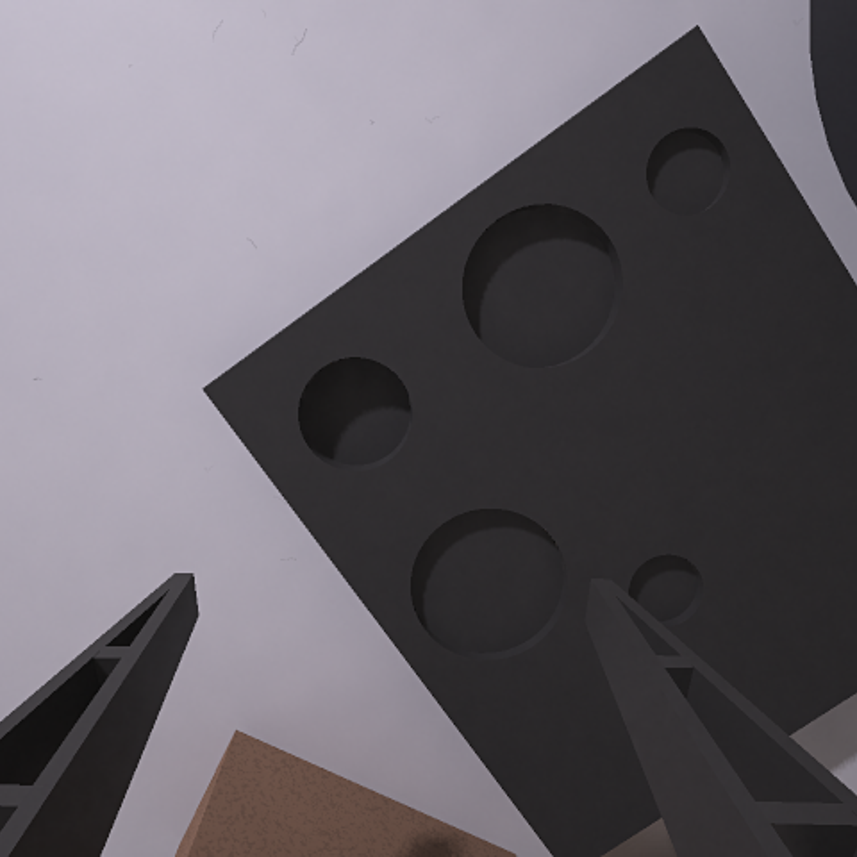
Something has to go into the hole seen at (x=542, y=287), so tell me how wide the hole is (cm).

approximately 4.8 centimeters

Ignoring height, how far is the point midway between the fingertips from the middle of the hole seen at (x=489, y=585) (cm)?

approximately 3.8 centimeters

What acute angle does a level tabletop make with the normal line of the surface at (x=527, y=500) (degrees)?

approximately 90°

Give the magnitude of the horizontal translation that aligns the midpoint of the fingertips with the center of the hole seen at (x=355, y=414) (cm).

approximately 3.7 centimeters

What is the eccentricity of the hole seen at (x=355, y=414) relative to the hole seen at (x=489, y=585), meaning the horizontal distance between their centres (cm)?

approximately 6.9 centimeters

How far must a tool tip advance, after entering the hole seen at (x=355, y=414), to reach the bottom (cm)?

approximately 1.1 centimeters

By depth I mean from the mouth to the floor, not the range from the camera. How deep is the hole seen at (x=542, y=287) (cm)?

approximately 0.6 centimeters

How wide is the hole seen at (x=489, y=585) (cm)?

approximately 5.0 centimeters

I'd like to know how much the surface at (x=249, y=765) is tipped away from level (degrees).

approximately 90°

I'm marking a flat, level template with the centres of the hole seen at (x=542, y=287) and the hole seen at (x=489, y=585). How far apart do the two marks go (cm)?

approximately 9.4 centimeters

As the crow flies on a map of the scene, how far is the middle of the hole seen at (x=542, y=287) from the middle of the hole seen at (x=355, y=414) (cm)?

approximately 6.8 centimeters

